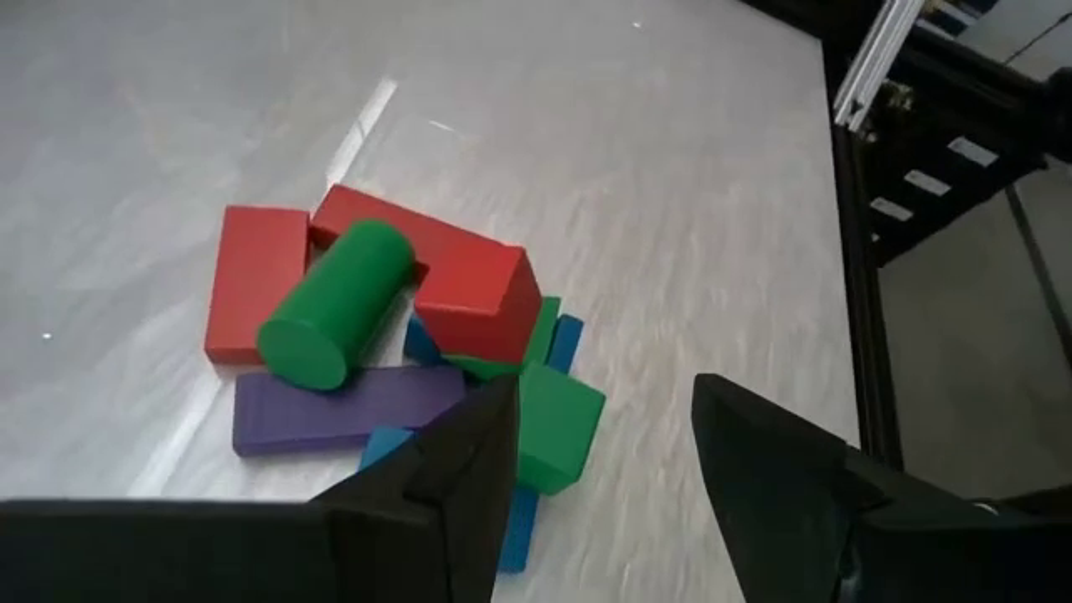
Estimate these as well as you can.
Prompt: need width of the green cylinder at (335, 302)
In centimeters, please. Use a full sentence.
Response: The width across the green cylinder at (335, 302) works out to 2.9 centimeters.

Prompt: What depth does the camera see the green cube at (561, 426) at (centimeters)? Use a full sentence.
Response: The distance between the lens and the green cube at (561, 426) is 17.0 centimeters.

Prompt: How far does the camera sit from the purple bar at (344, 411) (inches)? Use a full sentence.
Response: The estimated depth of the purple bar at (344, 411) from the camera is 7.1 inches.

